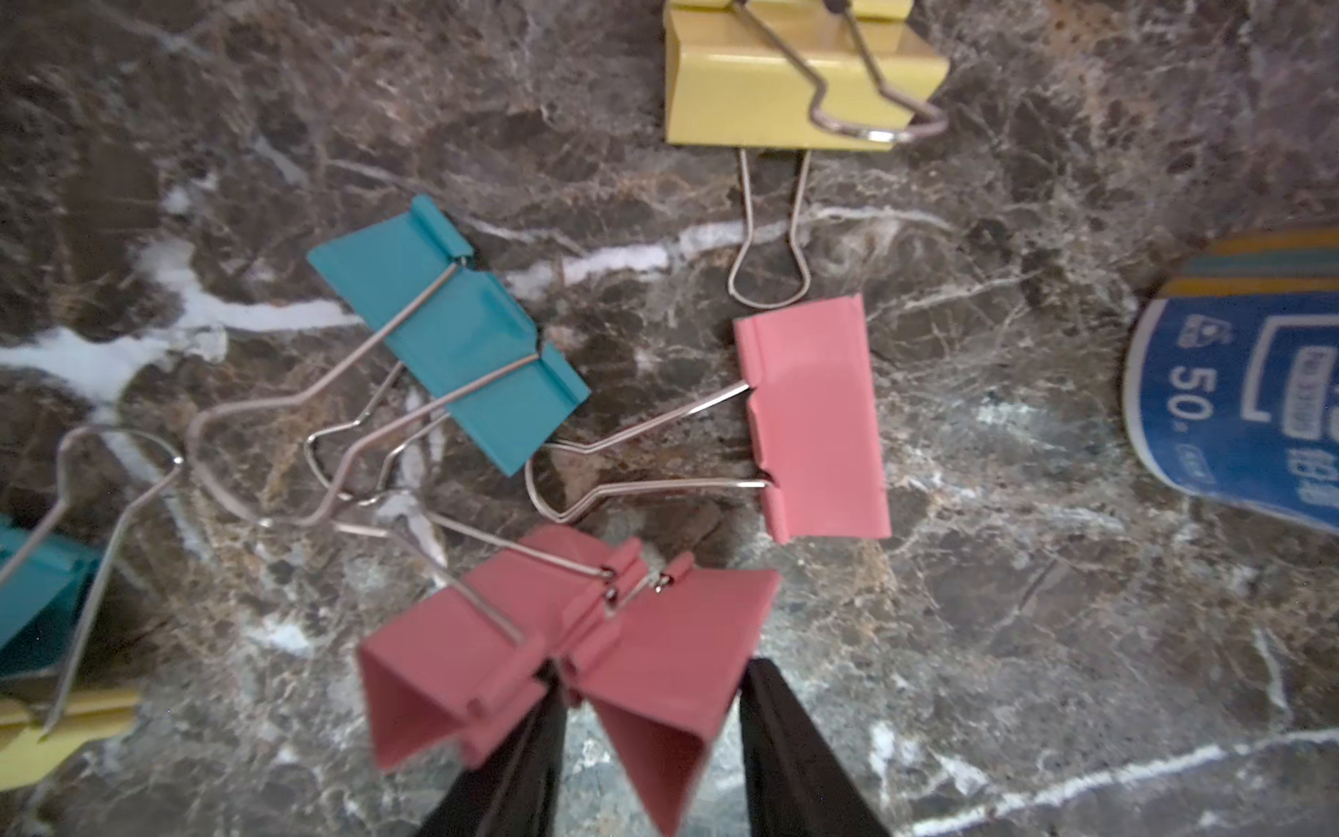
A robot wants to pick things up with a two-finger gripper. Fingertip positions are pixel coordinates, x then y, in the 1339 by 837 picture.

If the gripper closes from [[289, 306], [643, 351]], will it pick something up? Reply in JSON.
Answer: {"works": false, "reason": "slips"}

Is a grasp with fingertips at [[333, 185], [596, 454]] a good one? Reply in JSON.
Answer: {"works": true}

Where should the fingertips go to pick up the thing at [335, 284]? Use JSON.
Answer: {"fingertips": [[362, 195], [554, 476]]}

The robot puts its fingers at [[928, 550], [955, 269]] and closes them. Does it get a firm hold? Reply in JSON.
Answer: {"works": false, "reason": "misses"}

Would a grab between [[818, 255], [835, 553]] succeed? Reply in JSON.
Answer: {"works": true}

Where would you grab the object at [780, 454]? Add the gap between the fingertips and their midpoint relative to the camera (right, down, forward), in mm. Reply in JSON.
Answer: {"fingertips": [[803, 558], [816, 269]], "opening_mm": 66, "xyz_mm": [37, 1, 112]}

